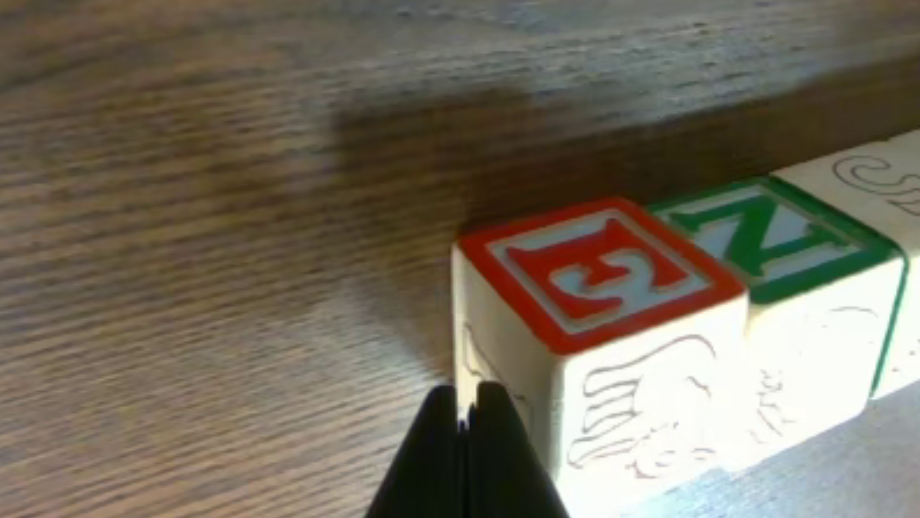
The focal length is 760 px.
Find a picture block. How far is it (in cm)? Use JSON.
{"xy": [821, 268], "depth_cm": 10.7}
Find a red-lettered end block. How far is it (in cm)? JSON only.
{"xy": [593, 270], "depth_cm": 10.2}
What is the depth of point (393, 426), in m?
0.119
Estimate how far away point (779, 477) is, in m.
0.179
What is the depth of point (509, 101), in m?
0.105
